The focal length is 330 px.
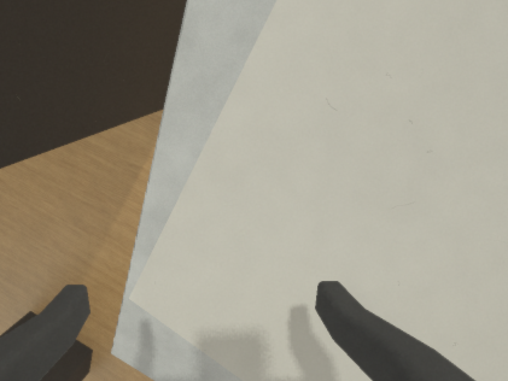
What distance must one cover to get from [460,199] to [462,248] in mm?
26

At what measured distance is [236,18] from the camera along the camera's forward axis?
16.2cm

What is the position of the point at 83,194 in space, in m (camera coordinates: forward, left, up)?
(1.281, 0.707, -0.017)

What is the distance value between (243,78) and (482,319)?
17.4 centimetres

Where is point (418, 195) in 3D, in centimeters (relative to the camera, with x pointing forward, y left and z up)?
(17.0, -7.6, -0.4)

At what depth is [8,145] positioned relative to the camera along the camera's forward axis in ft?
1.59

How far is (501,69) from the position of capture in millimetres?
145

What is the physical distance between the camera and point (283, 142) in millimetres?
177

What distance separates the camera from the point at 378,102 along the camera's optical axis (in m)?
0.16

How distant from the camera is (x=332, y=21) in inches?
6.01

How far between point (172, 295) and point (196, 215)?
7.9 cm

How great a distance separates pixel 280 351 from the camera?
0.766ft

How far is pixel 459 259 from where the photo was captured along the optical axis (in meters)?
0.18

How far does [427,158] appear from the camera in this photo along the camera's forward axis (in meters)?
0.16

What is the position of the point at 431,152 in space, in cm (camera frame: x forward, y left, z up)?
(16.2, -7.6, 1.6)
